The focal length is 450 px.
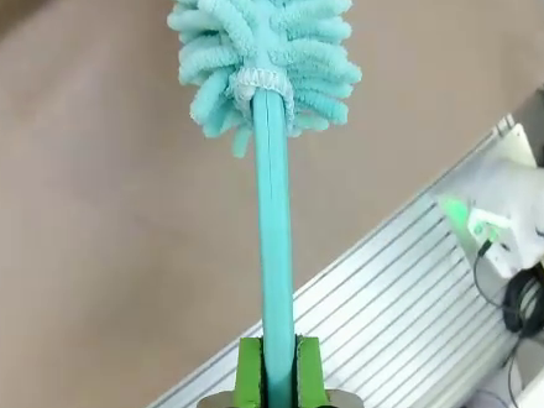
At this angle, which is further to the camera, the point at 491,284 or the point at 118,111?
the point at 491,284

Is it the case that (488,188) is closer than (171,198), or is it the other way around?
(171,198)

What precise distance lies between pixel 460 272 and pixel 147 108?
600mm

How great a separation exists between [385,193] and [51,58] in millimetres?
396

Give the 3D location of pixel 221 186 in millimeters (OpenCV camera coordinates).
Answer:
(-51, -19, 461)

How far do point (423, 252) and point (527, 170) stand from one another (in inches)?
8.89

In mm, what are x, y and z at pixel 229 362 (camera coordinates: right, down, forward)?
(-63, 236, 640)

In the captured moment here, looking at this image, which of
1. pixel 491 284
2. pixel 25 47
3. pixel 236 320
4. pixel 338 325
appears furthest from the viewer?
pixel 491 284

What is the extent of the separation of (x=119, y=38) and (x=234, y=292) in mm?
292

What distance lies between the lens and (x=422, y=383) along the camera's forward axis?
751 mm

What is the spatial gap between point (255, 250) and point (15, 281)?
0.258 m

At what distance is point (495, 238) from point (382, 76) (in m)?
0.377

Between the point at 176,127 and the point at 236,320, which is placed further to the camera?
the point at 236,320

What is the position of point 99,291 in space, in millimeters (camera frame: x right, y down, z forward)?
(-178, 88, 433)

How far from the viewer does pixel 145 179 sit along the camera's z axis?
43.6cm

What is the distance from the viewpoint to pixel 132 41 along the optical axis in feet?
1.365

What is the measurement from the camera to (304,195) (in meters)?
0.489

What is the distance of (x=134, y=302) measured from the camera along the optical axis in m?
0.446

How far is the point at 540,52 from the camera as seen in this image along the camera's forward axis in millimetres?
582

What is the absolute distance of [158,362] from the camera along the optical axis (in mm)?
460

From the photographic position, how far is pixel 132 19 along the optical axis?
1.354 feet

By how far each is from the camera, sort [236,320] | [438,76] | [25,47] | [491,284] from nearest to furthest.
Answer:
[25,47] < [236,320] < [438,76] < [491,284]

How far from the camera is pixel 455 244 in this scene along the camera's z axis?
73.7 centimetres
